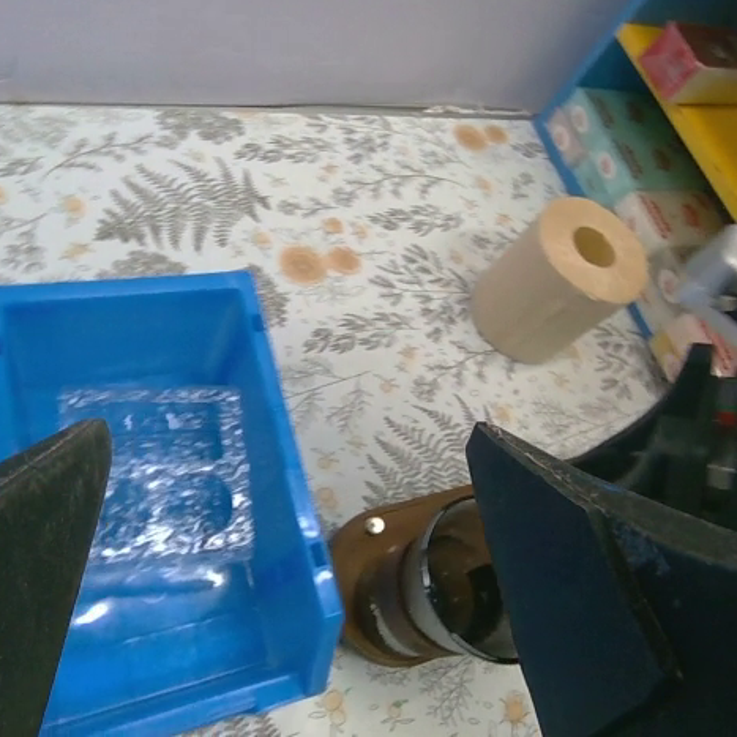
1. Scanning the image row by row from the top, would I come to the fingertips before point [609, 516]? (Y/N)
Y.
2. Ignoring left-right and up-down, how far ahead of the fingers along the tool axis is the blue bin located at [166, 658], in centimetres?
Approx. 1.8cm.
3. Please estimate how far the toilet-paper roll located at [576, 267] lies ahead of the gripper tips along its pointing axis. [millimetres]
Approx. 282mm.
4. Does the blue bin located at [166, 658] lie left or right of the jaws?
Left.
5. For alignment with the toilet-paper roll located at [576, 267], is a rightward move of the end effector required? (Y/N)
Y.
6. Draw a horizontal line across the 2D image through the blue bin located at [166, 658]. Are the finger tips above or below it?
Above.
